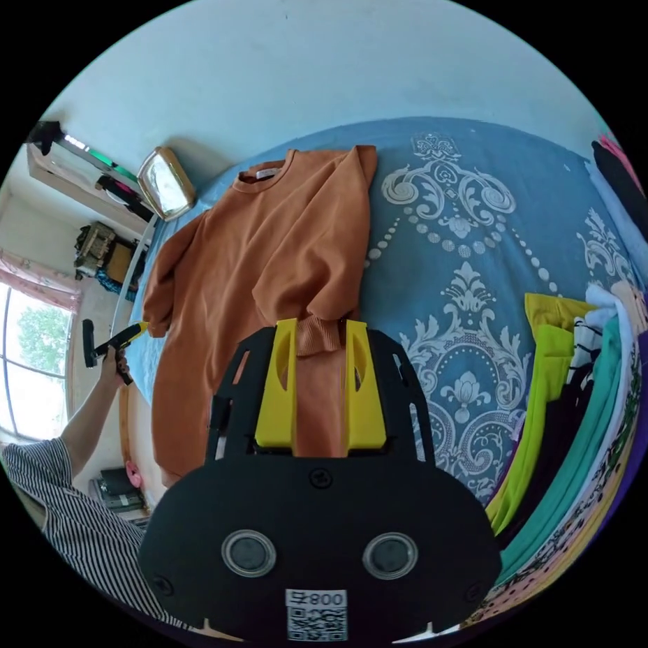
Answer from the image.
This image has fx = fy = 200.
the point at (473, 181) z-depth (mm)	278
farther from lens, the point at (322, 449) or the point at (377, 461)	point at (322, 449)
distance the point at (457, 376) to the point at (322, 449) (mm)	240
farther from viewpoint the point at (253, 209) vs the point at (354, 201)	point at (253, 209)
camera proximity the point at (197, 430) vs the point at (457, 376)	point at (457, 376)
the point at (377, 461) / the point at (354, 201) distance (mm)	402
